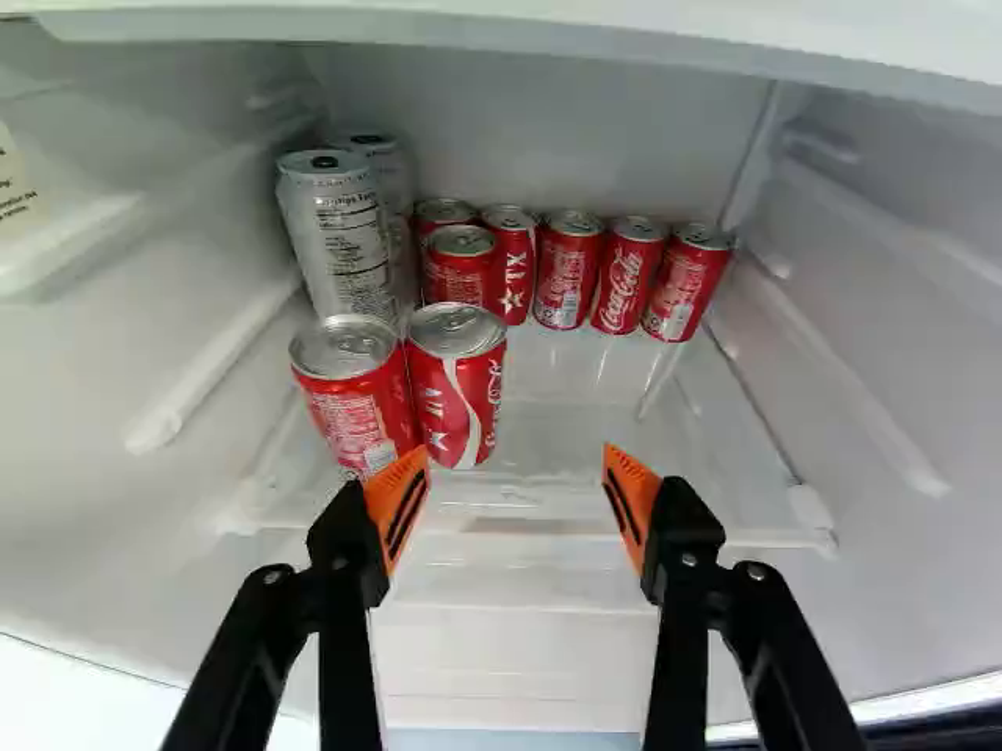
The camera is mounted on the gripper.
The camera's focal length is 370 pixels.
length (the red drink can near (572,233))	111 millimetres
farther item, the red drink can near (572,233) vs the fridge	the red drink can
est. distance the neighbour can near (349,366) to the fridge near (825,410)	305 millimetres
